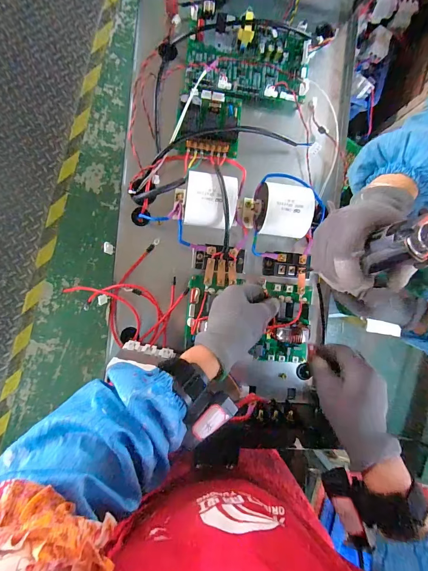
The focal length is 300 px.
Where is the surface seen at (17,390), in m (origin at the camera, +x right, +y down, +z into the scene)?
(-0.710, 0.378, 1.087)

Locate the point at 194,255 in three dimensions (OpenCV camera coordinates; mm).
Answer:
(-32, -50, 496)

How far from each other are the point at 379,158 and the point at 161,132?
34.6 centimetres

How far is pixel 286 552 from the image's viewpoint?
17.7 cm

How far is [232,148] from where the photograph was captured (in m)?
0.479

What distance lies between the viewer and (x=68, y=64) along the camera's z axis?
1.097m

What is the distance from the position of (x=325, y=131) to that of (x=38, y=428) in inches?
22.05

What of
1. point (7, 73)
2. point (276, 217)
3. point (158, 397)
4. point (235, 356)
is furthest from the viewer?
point (7, 73)

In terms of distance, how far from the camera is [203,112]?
1.526 feet

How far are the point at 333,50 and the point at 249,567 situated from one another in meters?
0.698

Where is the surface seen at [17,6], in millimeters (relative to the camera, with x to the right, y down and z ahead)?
(-703, -1000, 1077)

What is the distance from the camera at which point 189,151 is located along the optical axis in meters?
0.467

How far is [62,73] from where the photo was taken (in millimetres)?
1094

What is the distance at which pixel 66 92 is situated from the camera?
1.097m

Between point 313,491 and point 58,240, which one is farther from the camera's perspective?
point 58,240

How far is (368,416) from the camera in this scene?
1.096 feet

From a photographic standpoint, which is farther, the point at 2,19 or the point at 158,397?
the point at 2,19

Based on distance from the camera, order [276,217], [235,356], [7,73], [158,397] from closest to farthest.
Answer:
[158,397] < [235,356] < [276,217] < [7,73]

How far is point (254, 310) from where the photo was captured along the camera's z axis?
0.363 metres

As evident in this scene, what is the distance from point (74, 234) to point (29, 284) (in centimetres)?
23.9

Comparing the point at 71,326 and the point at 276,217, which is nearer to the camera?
the point at 276,217

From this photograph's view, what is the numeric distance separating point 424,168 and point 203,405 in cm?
34.6

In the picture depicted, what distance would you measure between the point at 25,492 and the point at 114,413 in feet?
0.251
